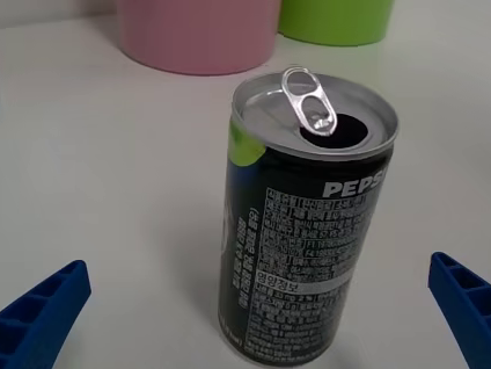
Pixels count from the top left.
Q: How long is the can @ (303,226) in actual size? Tell me briefly.
A: About 114 millimeters, I think.
Q: Give me the range from the camera to the can @ (303,226). Tell me briefly.
A: Roughly 137 millimeters from the viewpoint.
Q: Any idea how wide the can @ (303,226) is? Tell me briefly.
A: Approximately 48 millimeters.
